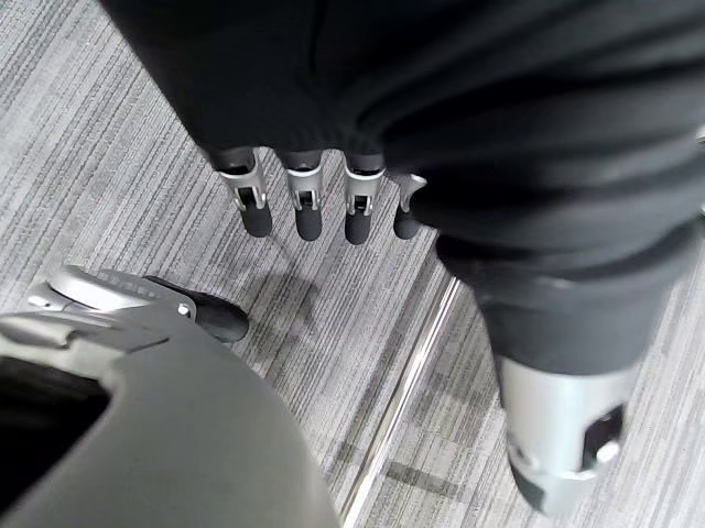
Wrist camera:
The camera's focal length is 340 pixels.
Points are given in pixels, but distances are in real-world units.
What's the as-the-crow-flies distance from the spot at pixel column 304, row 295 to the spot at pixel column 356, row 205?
Approximately 16.7 inches

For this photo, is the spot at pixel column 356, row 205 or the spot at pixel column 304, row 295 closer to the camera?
The spot at pixel column 356, row 205

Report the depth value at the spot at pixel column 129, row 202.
Approximately 21.3 inches

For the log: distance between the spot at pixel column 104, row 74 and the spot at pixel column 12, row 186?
Approximately 8.4 inches

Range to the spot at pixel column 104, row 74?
Approximately 20.4 inches

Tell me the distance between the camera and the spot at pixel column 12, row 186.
Approximately 19.6 inches

